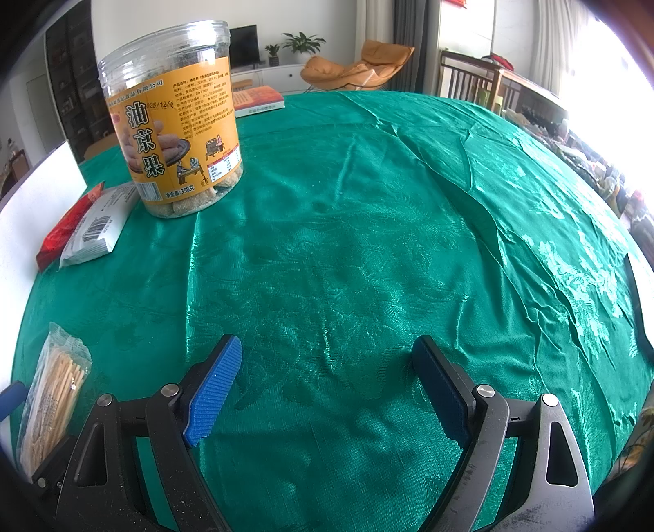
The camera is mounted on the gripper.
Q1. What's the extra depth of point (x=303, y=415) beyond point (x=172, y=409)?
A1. 1.7 in

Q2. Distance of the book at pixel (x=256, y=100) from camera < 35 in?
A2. yes

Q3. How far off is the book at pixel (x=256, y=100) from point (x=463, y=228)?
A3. 16.2 in

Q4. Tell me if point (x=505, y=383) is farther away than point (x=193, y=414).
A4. yes

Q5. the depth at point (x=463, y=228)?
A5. 7.0 in

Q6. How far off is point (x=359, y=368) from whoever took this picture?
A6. 4.6 in

